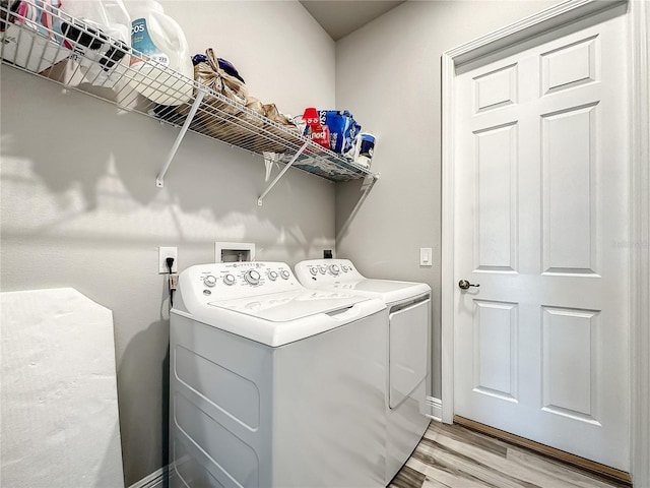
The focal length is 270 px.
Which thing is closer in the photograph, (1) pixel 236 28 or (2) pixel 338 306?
(2) pixel 338 306

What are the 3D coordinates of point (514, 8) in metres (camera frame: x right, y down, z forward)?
(1.09, -1.35, 1.58)

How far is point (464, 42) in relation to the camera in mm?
1746

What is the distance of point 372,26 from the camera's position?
7.07ft

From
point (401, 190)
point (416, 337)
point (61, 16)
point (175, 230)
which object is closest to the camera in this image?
point (61, 16)

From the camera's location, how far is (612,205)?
4.52 feet

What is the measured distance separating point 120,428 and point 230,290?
691mm

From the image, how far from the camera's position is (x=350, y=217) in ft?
7.36

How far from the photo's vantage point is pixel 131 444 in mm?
1127

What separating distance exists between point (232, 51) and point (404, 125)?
120 cm

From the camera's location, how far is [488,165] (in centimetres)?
173

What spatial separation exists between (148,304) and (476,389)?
192 cm

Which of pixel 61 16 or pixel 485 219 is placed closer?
pixel 61 16

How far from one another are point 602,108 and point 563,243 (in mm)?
708

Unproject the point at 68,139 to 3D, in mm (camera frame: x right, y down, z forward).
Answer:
(-932, -378, 999)

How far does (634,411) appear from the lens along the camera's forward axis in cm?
128

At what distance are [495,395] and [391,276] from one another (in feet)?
3.09

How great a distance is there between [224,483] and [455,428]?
145 centimetres

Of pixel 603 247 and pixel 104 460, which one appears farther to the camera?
pixel 603 247

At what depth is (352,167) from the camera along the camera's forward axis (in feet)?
6.21

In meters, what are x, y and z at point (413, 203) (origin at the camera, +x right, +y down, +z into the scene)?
(0.62, -0.28, 1.93)

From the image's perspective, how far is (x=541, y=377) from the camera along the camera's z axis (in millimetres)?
1532

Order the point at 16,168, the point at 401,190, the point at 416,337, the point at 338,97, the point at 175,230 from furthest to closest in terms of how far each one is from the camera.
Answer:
the point at 338,97, the point at 401,190, the point at 416,337, the point at 175,230, the point at 16,168
